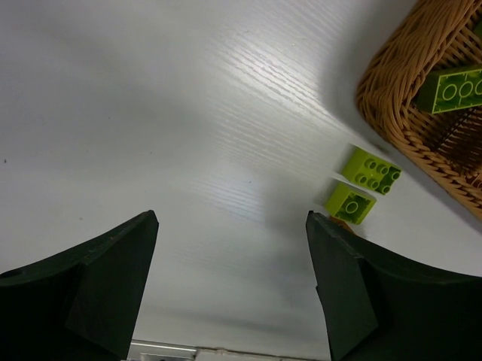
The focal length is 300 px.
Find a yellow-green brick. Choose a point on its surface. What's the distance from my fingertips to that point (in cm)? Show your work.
Where the fingertips would meet: at (230, 217), depth ≈ 14.9 cm
Yellow-green brick: at (452, 89), depth ≈ 24.3 cm
Ahead = object depth − fingertip depth = 24.3 − 14.9 = 9.4 cm
Right of the fingertips ≈ 18.1 cm
Down from the fingertips ≈ -9.5 cm
Distance = √(ahead² + right² + down²) = √(9.4² + 18.1² + (-9.5)²) = 22.5 cm
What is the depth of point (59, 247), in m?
0.261
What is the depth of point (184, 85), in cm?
22.3
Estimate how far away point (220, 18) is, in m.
0.209
